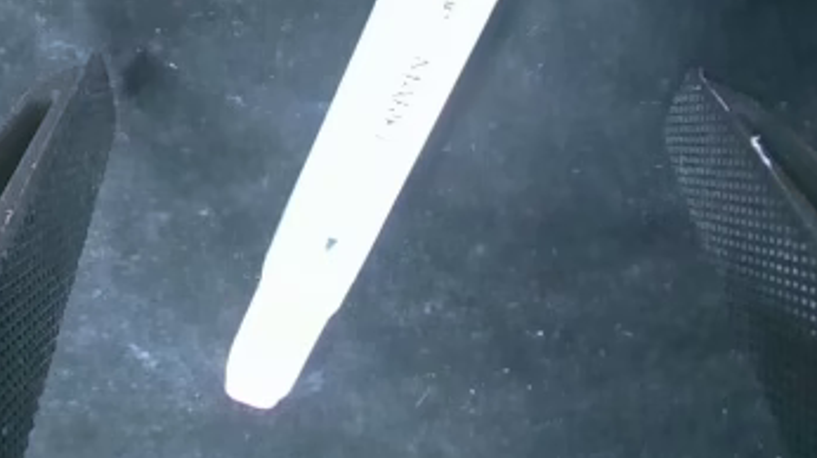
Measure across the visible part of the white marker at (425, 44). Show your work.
Real size ~ 1.6 cm
Edge pixels: (368, 19), (463, 61)
Apparent size = sqrt((463 - 368)**2 + (61 - 19)**2) = 104 px
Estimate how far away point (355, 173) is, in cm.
12.5
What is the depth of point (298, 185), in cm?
13.3
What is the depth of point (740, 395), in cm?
15.7
